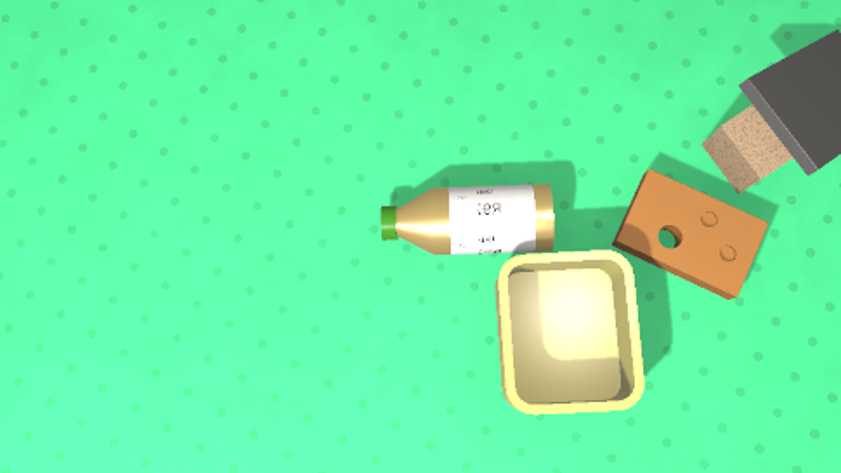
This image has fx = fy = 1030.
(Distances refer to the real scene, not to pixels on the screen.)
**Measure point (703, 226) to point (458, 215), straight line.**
212 mm

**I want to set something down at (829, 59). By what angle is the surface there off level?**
33°

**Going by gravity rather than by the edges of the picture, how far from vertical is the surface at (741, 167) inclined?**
1°

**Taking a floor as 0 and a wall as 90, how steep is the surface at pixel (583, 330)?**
0°

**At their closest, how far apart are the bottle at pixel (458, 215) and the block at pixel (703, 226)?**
55 mm

